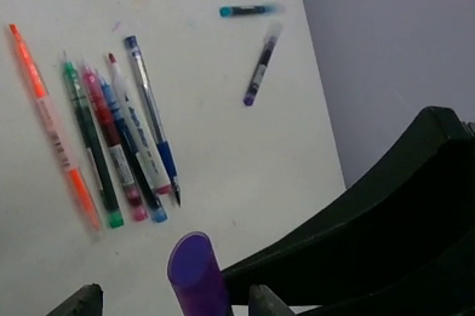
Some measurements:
**Is the white pen seen at <142, 134> within a radius of 100 mm around the gripper fingertips?
Options: No | Yes**
No

**Euclidean distance, fingertips → the purple cap seen at <195, 280>?
Options: 18 mm | 32 mm**
18 mm

